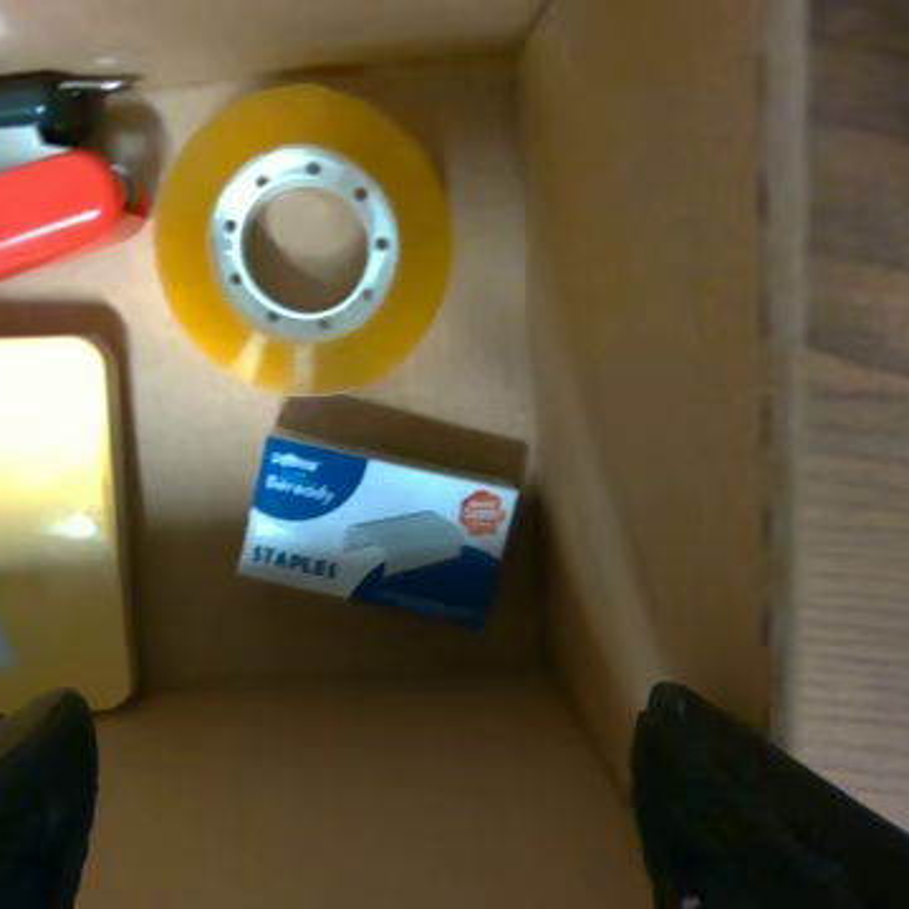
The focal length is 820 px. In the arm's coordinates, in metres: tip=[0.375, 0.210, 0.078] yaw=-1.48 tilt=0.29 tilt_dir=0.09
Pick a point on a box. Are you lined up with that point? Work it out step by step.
Box: at (377, 531)
Spot straight below the gripper: (357, 570)
Offset right in the image ≈ 0.004 m
Offset up in the image ≈ 0.009 m
Image right, in the arm's axes = (cos(yaw), sin(yaw)) = (cos(-1.48), sin(-1.48)) = (0.091, -0.996)
Image up, in the arm's axes = (-sin(yaw), cos(yaw)) = (0.996, 0.091)
Move = offset right · image right + offset up · image up = 0.004 · (0.091, -0.996) + 0.009 · (0.996, 0.091) = (0.009, -0.003) m
Goal = tip + move = (0.375, 0.210) + (0.009, -0.003) = (0.384, 0.207) m
Length of the move = √(0.009² + (-0.003)²) = 0.009 m
Lined up (within 0.02 m)? 0.009 < 0.02, so yes
